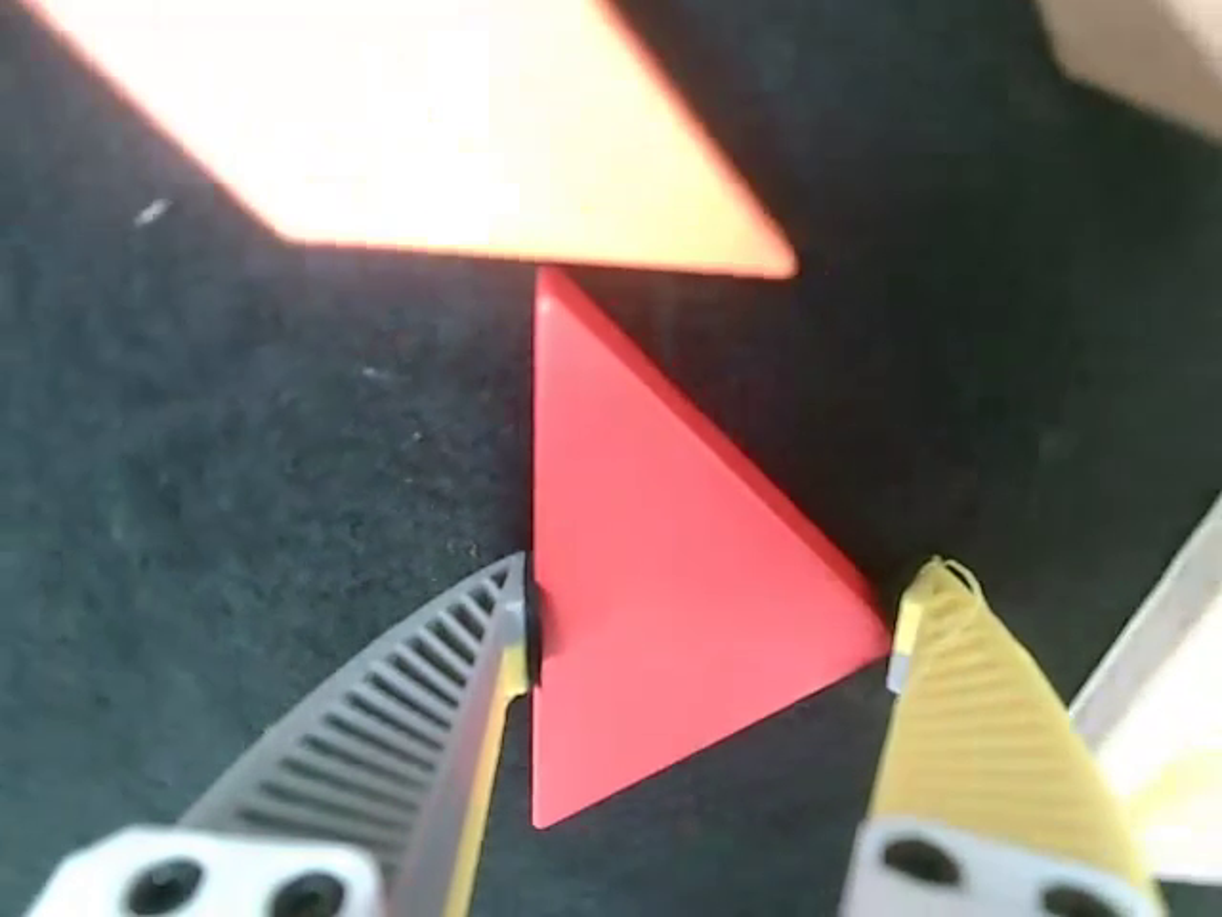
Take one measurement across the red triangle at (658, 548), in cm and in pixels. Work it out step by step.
Physical span: about 3.6 cm
Edge pixels: (533, 550), (833, 547)
Span in pixels = sqrt((833 - 533)^2 + (550 - 547)^2) = 300 px
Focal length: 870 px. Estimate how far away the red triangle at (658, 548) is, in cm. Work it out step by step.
Distance = focal length * physical span / span in pixels = 870 * 3.6 / 300 = 10.4 cm
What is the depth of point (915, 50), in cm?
7.3
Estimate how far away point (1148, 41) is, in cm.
6.2
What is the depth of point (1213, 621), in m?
0.10
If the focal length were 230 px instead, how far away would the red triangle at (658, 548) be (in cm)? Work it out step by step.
Distance = focal length * physical span / span in pixels = 230 * 3.6 / 300 = 2.8 cm
